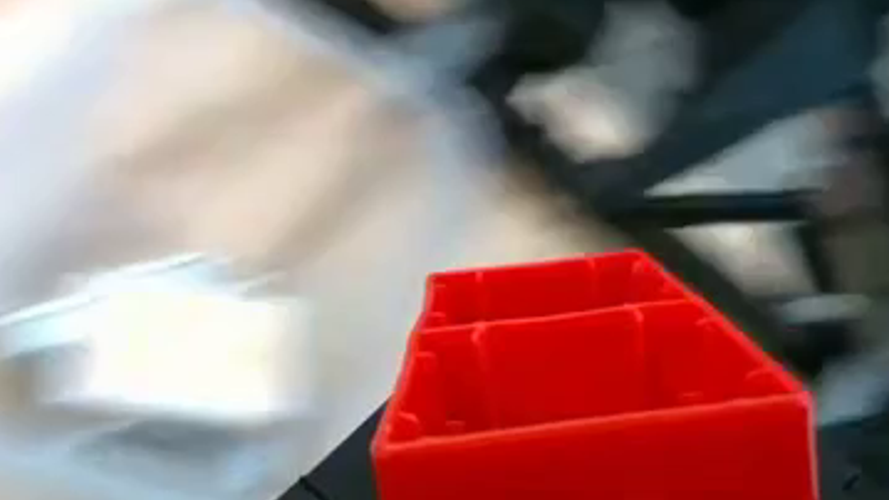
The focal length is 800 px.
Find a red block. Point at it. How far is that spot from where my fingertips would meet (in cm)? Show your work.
Where the fingertips would meet: pixel (546, 409), depth ≈ 11.0 cm
Red block: pixel (595, 454), depth ≈ 6.0 cm
Forward = object depth - fingertip depth = 6.0 - 11.0 = -5.0 cm
Right of the fingertips ≈ -0.1 cm
Down from the fingertips ≈ -0.5 cm
Distance = √(forward² + right² + down²) = √((-5.0)² + (-0.1)² + (-0.5)²) = 5.0 cm
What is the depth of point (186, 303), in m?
0.38
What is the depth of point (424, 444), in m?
0.06
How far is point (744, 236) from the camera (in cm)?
84.5
